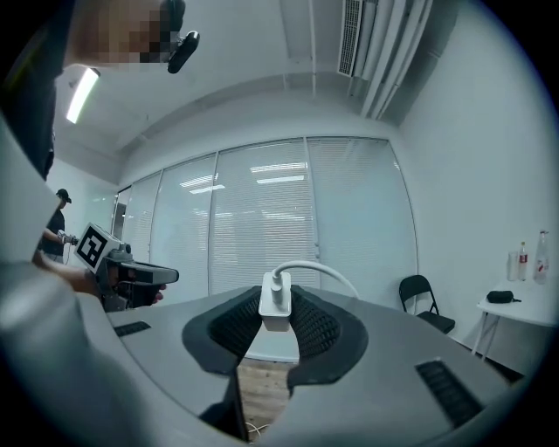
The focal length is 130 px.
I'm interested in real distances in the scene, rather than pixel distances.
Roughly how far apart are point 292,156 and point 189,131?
188.2 centimetres

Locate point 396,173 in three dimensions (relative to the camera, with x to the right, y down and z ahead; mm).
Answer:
(1349, -540, 1154)

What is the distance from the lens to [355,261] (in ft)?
3.54

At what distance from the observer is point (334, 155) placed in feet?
4.27

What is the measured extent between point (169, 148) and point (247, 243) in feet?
7.24

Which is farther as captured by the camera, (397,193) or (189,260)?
(189,260)

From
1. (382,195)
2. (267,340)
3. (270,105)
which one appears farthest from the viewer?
(270,105)

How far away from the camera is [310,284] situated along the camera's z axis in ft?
3.58

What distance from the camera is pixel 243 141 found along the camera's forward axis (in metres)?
1.49

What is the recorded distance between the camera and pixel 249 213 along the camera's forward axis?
1.31 meters

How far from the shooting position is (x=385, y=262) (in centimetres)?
102.4

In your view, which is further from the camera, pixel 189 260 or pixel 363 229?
pixel 189 260

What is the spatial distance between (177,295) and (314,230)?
1.78 meters

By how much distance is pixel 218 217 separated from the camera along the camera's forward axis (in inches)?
53.28

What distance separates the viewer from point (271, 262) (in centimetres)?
118.4

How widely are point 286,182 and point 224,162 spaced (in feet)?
2.79

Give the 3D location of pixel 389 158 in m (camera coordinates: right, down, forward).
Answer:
(1.305, -0.735, 1.200)

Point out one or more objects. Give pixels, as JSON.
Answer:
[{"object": "white charger", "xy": [275, 303]}]
